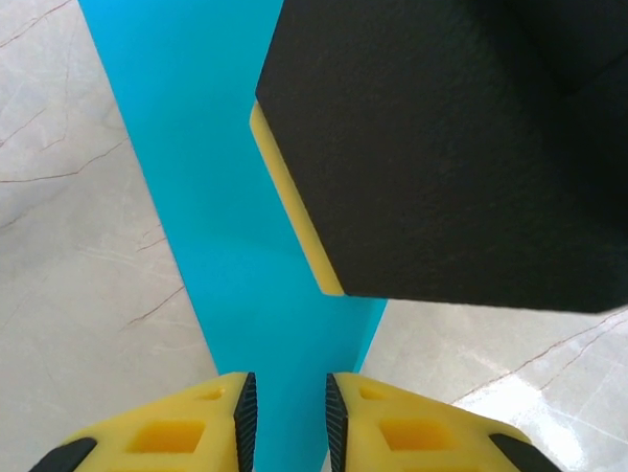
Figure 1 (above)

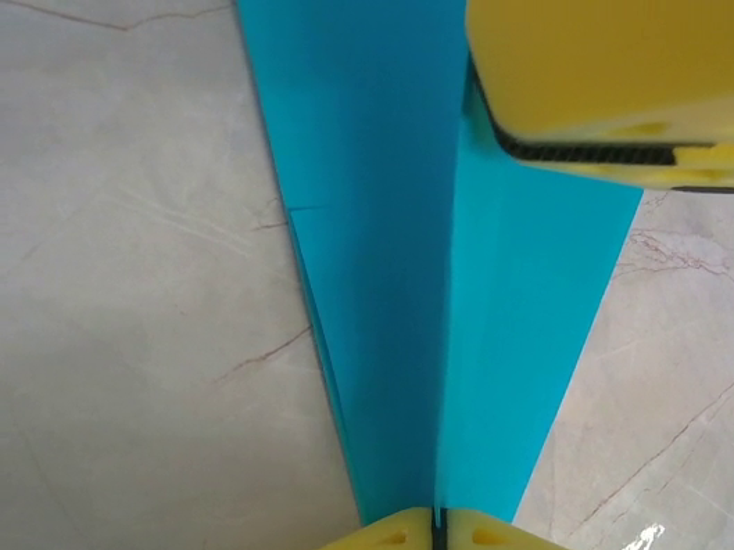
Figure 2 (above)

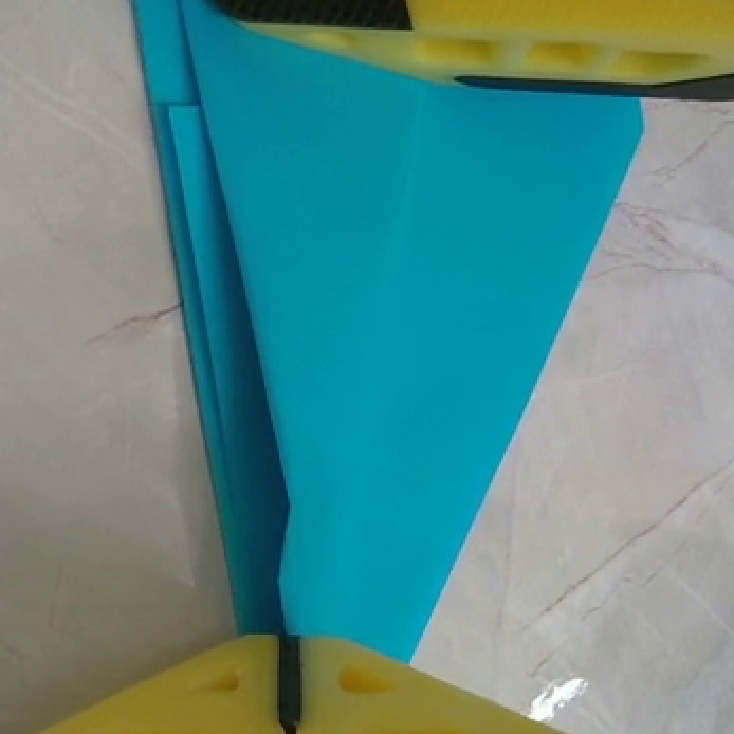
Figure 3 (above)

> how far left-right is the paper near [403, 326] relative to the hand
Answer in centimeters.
Right 1.5 cm.
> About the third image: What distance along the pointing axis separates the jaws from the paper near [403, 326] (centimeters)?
3.4 cm.
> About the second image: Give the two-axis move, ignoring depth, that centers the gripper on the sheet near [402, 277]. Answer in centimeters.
Left 0.6 cm, up 4.1 cm.
